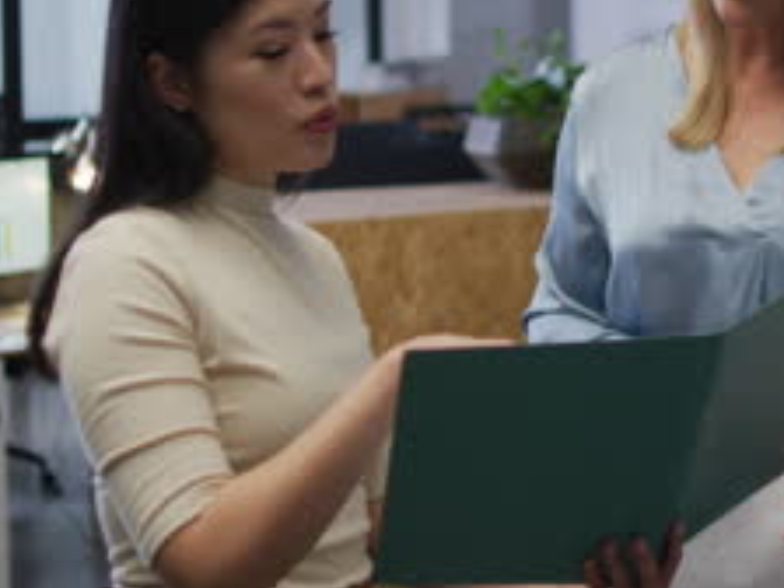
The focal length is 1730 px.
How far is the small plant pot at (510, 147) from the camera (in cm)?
318.2
